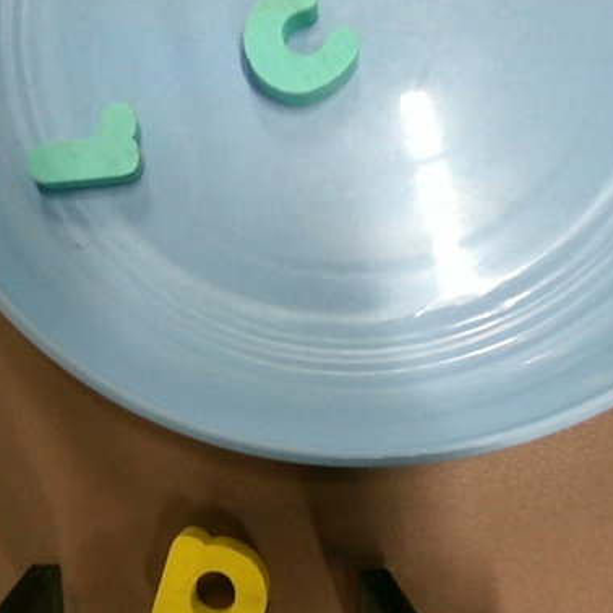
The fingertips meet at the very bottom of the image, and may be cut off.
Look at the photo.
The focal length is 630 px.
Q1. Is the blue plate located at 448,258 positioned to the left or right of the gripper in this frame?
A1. right

